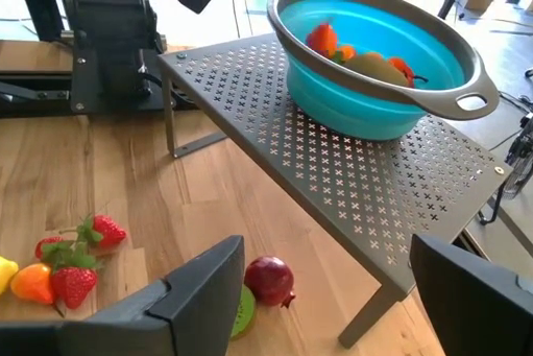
If you guide a person facing the camera toward the brown kiwi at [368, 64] by clock directions, with 12 straight ahead, is it closer to 3 o'clock or 9 o'clock? 9 o'clock
In a Ken Burns effect going from the orange fruit at [29, 283] to the brown kiwi, does the view drift left or right? right
